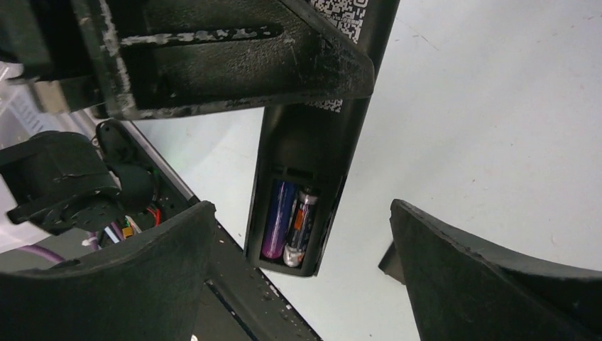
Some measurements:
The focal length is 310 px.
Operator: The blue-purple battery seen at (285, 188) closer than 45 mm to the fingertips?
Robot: Yes
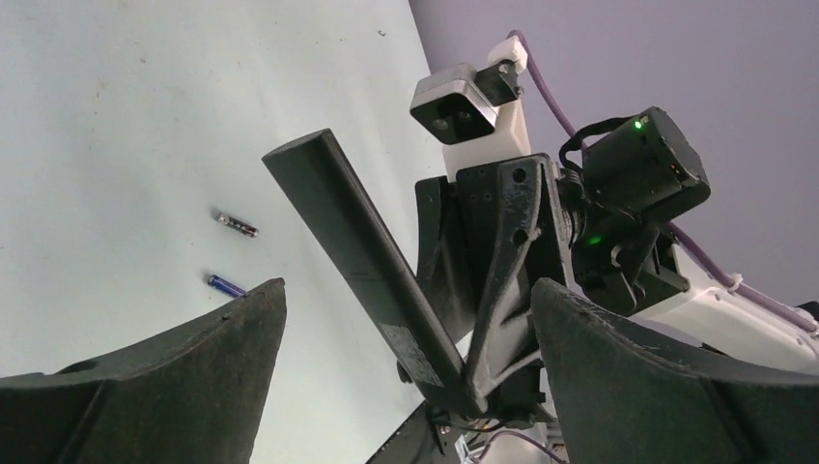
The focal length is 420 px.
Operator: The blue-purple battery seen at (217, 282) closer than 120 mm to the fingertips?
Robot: No
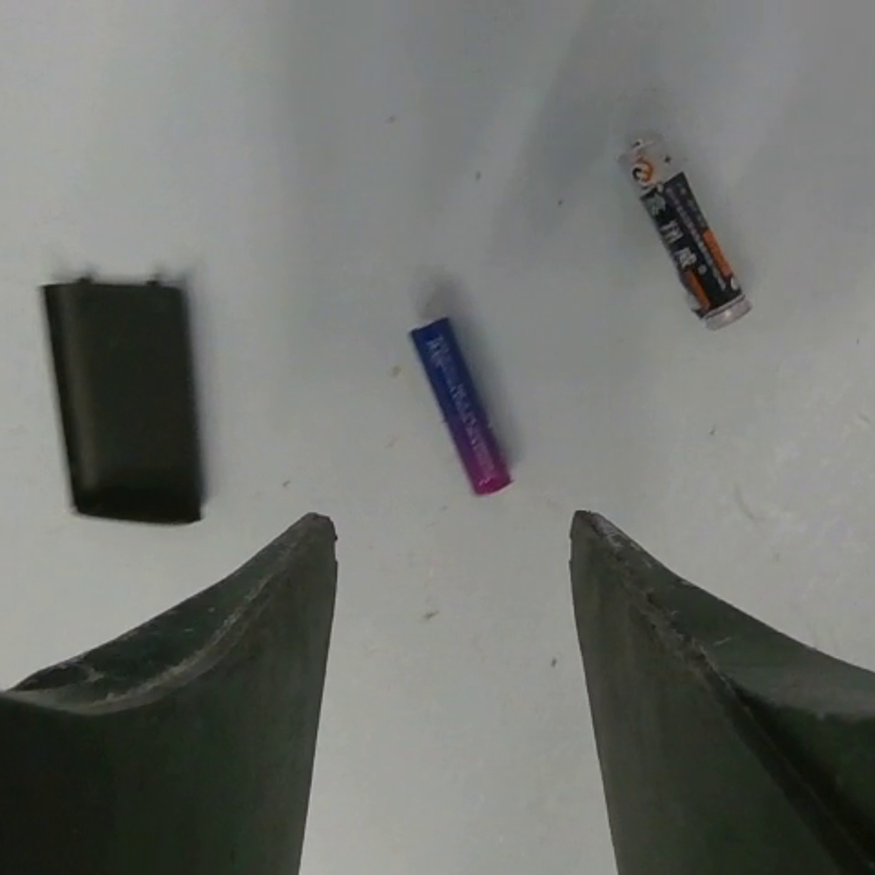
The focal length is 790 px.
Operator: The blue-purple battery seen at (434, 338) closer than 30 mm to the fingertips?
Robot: No
